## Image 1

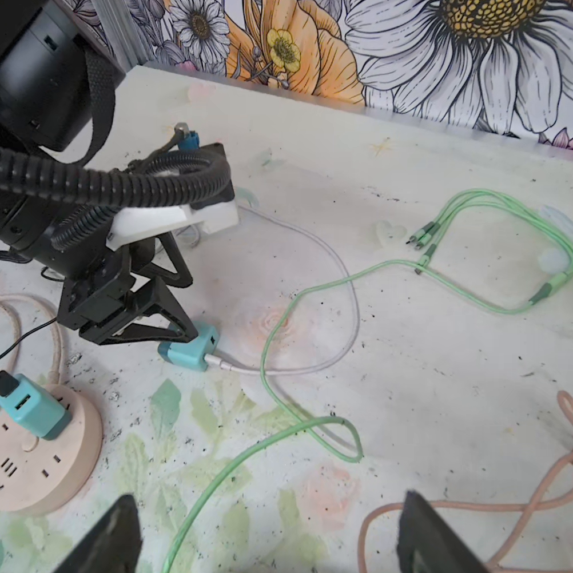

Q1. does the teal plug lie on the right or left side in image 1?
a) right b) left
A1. b

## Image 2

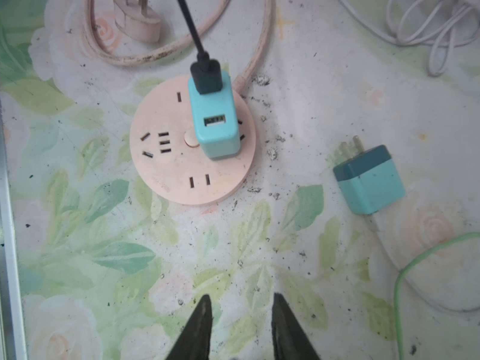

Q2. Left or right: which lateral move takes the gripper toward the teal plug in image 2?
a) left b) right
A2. b

